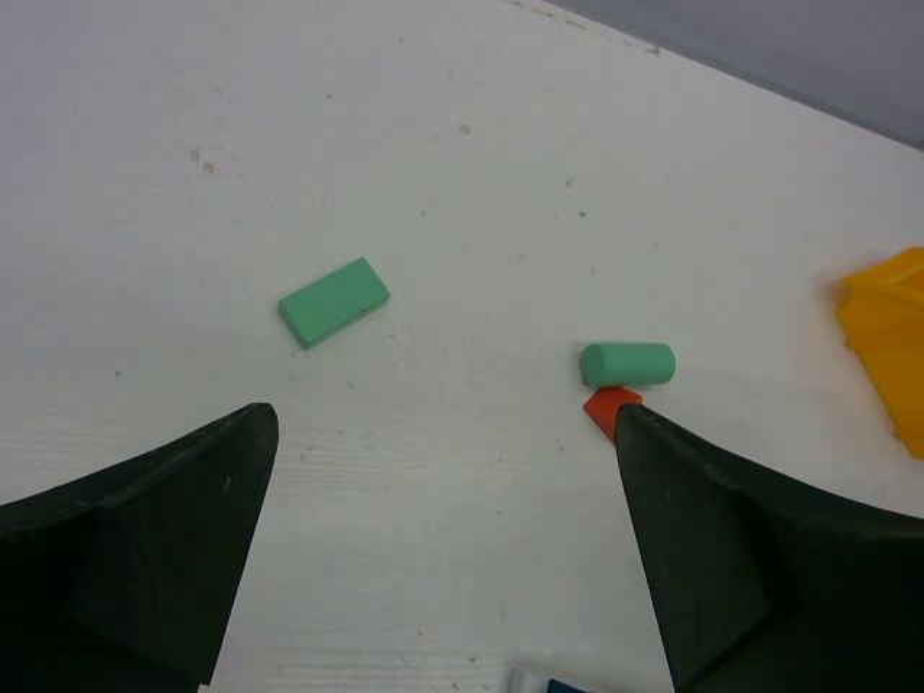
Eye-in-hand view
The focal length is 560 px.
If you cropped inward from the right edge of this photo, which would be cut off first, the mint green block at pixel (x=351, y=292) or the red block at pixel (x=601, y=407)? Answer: The red block.
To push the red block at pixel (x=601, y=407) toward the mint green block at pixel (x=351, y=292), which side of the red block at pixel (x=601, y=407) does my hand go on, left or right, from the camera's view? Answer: Right.
